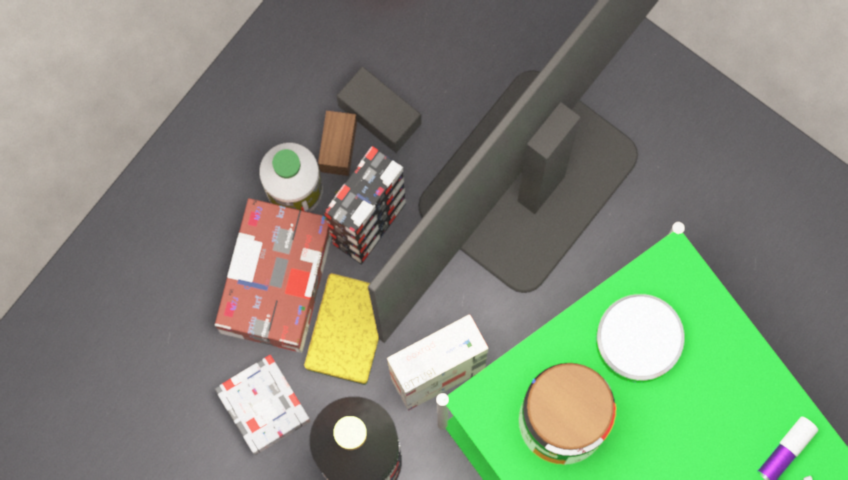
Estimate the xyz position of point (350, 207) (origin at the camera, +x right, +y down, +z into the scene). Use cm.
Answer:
(-7.6, -3.4, 212.8)

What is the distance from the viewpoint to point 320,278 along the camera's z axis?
2.296 meters

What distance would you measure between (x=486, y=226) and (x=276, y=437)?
0.333 meters

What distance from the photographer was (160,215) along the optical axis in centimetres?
231.7

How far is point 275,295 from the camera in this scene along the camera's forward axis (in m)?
2.235

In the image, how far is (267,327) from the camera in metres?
2.228

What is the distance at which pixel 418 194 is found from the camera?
7.610 ft

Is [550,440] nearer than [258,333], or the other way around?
[550,440]

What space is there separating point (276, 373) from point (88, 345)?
8.59 inches

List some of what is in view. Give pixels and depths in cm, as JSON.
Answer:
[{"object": "sponge", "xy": [344, 332], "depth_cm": 226.4}, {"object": "block", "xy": [379, 109], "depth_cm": 229.1}]

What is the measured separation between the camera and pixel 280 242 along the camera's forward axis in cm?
224.6

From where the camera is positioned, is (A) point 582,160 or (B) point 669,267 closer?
(B) point 669,267

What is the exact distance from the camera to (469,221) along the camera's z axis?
207.1cm

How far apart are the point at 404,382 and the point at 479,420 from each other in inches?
4.37

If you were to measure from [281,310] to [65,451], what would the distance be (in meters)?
0.291

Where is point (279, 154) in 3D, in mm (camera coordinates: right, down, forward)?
(-155, -92, 2194)

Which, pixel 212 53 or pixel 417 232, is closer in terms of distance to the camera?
pixel 417 232

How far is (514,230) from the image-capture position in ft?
7.547
